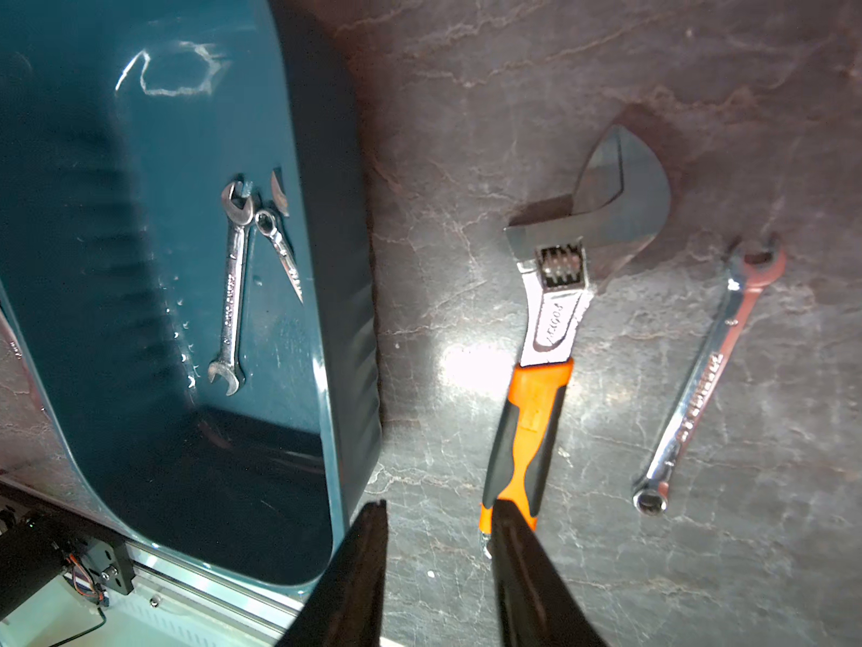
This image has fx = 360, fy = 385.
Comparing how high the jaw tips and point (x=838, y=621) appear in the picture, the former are higher.
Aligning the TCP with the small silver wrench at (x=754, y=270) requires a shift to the right.
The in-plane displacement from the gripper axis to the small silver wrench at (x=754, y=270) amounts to 4.5 inches right and 1.7 inches up.
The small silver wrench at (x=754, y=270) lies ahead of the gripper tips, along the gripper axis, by 2.4 inches.
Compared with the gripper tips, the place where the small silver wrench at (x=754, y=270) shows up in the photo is higher.
